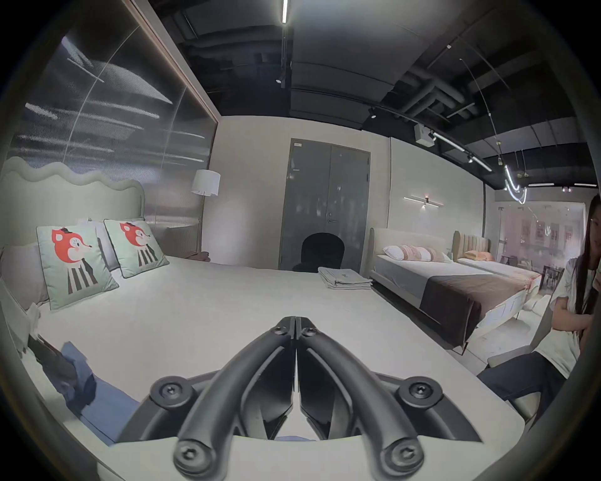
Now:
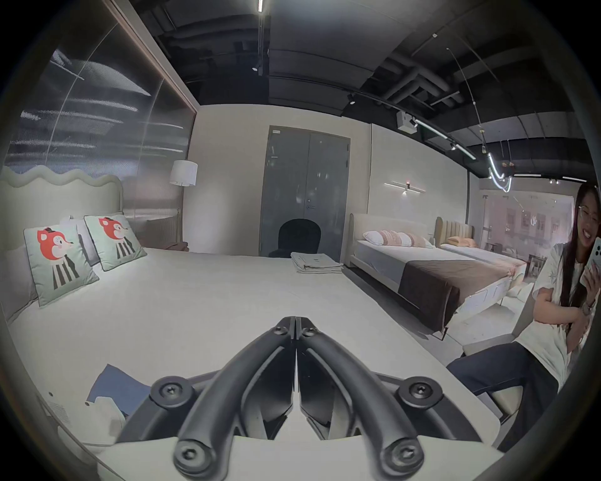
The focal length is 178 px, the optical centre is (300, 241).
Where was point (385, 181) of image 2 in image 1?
[404, 195]
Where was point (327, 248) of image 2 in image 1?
[349, 262]
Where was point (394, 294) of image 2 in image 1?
[416, 310]
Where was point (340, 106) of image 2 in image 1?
[360, 119]
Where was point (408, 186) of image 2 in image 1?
[426, 200]
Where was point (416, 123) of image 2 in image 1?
[434, 136]
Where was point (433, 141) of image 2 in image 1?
[450, 154]
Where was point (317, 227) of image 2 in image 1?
[340, 242]
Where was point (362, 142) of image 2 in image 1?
[382, 156]
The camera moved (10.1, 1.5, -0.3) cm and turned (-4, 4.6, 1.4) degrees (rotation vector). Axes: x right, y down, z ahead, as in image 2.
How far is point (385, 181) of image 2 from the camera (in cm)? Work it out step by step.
In image 1: (404, 195)
Lens distortion: too large to triangulate
Depth by eye ~ 303.2 cm
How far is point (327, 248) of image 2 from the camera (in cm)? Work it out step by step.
In image 1: (349, 262)
Lens distortion: small
With the camera's turn undone = (349, 262) rotated by (4, -4.6, -1.4) degrees = (334, 248)
Shift in x = 334 - 327 = 7 px, too small to triangulate
Depth by eye ~ 312.1 cm
